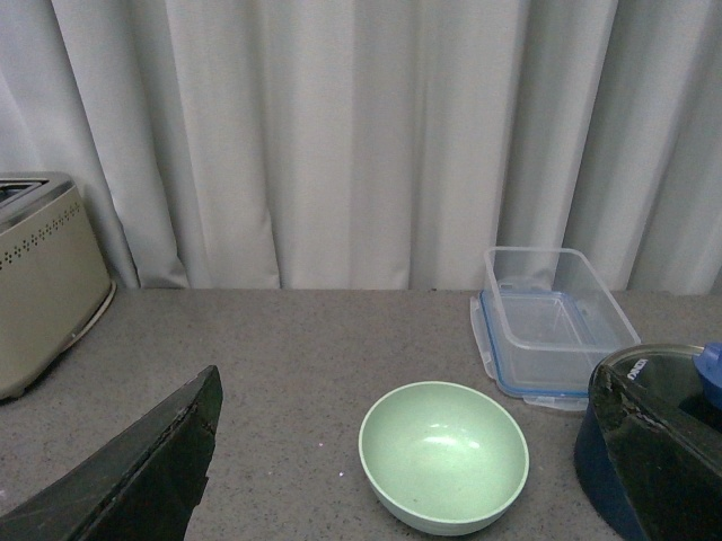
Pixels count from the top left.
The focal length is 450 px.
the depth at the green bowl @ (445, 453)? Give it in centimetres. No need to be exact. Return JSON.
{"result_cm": 41}
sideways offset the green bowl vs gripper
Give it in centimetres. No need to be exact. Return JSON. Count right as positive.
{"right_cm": 7}
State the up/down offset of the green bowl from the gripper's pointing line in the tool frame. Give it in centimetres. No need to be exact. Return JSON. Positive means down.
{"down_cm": 28}
